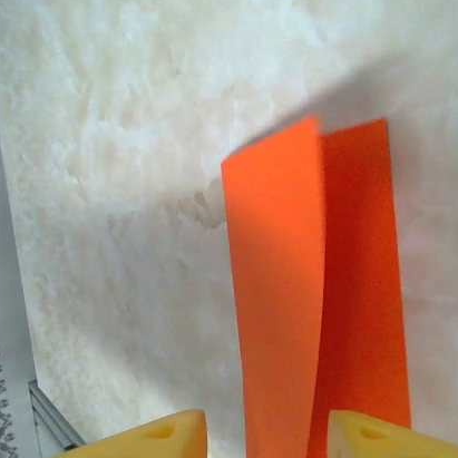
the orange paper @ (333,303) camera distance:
169mm.
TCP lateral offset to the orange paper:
Right by 26mm.
